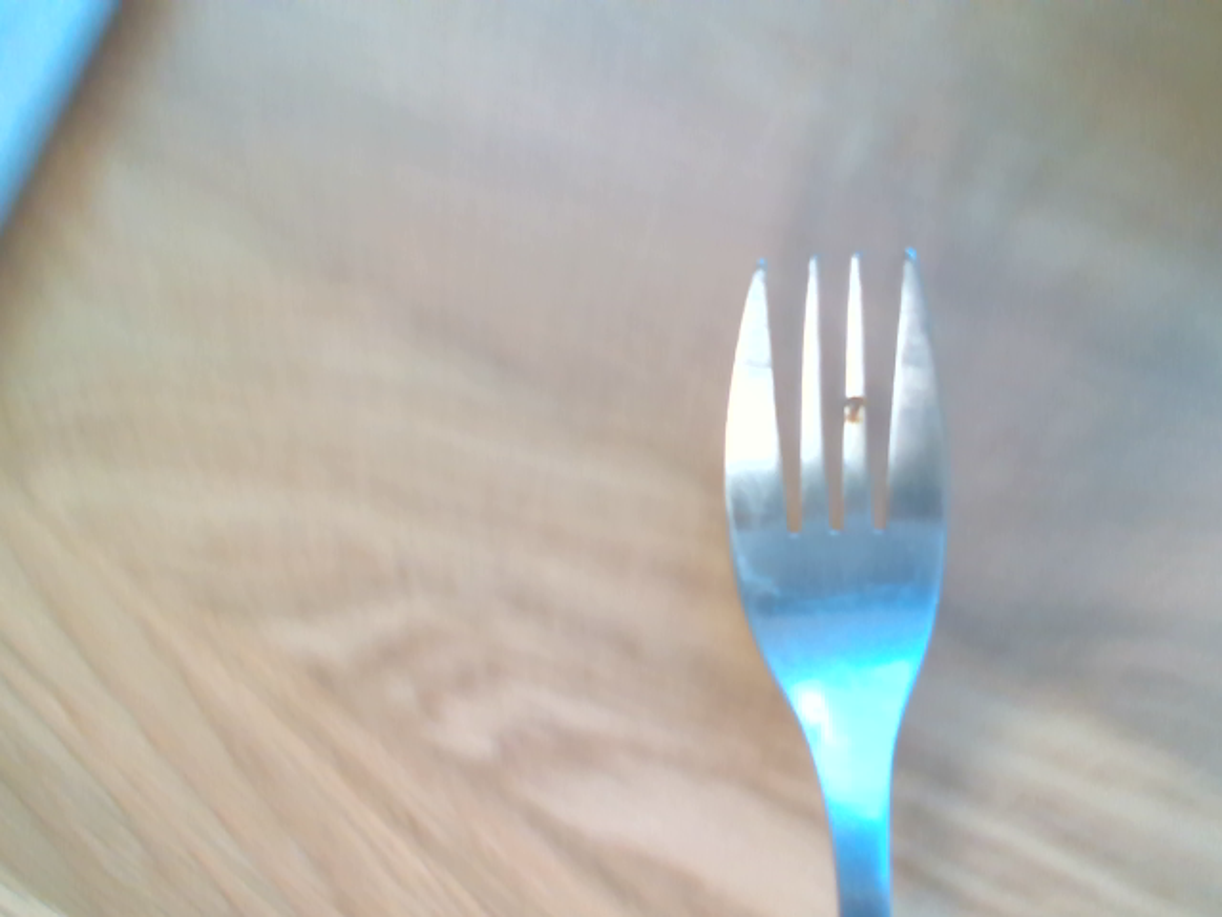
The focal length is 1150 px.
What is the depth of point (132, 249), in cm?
18.0
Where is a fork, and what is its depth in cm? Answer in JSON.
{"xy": [837, 600], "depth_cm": 16.2}
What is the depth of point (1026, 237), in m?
0.17
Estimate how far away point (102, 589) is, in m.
0.18
